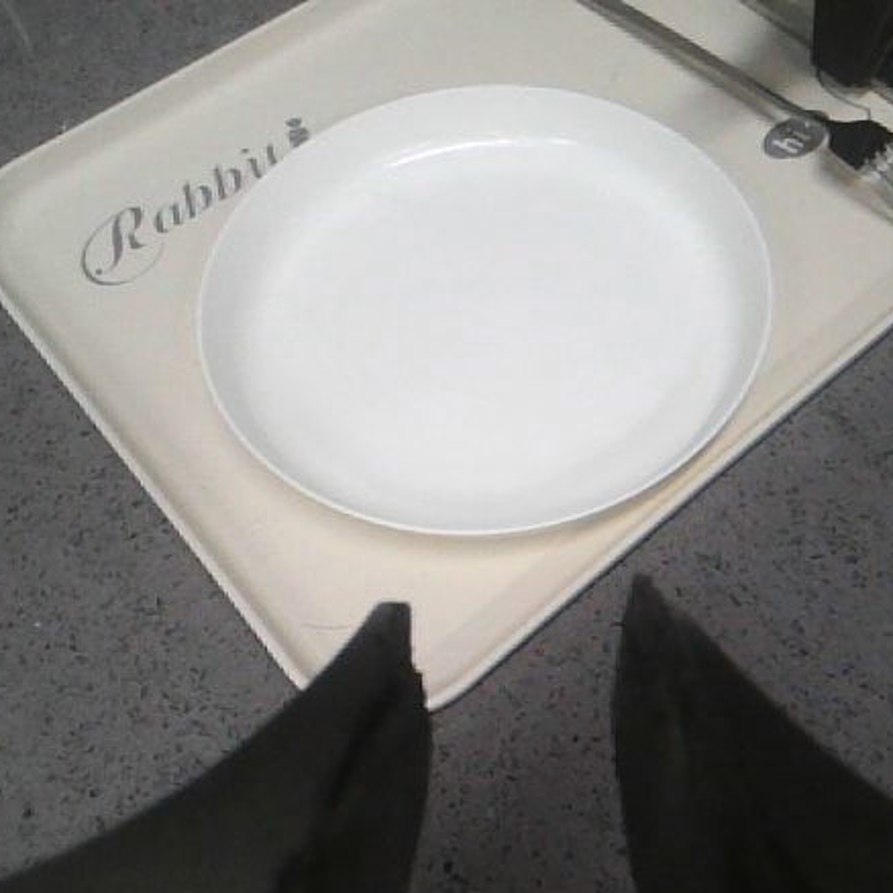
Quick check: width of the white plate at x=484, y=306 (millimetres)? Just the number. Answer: 183
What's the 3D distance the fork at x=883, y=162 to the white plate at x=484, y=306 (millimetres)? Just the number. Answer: 147
